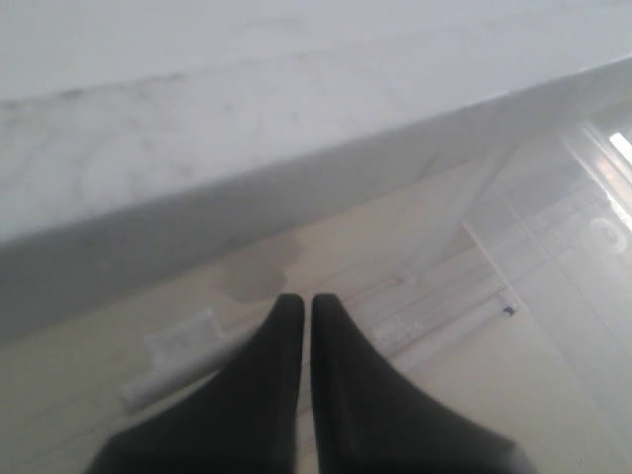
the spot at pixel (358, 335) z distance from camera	9.4 cm
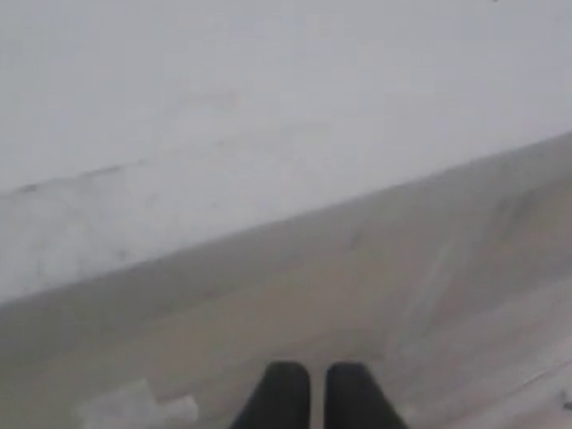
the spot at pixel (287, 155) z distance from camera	13.5 cm
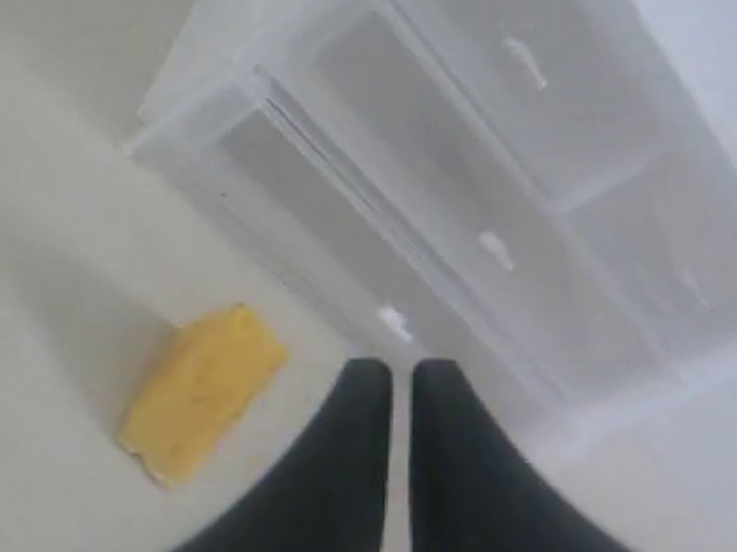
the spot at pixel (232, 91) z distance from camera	43.5 cm
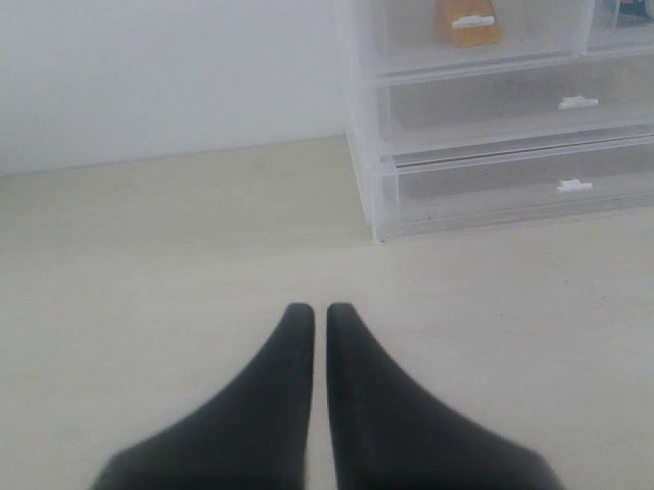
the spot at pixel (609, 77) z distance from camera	41.0 cm
